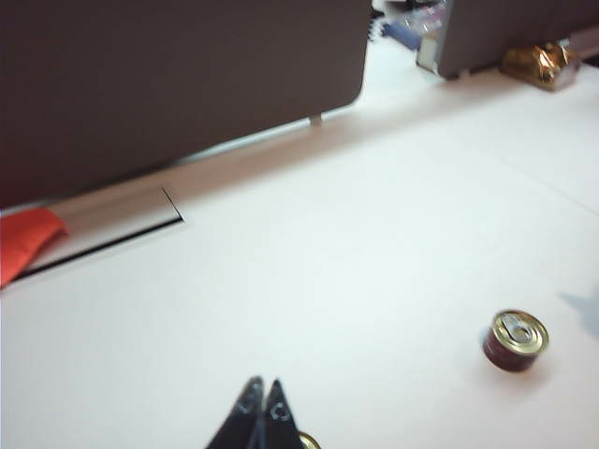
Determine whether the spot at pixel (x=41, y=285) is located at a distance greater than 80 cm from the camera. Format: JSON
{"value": false}
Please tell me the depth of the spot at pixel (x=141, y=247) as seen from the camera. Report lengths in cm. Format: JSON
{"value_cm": 57.4}
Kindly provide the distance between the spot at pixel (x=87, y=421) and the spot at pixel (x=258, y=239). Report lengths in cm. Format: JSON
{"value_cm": 28.3}
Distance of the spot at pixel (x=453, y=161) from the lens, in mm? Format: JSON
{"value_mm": 733}
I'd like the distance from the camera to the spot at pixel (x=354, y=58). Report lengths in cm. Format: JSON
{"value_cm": 75.7}
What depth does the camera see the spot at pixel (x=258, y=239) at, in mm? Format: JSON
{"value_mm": 585}
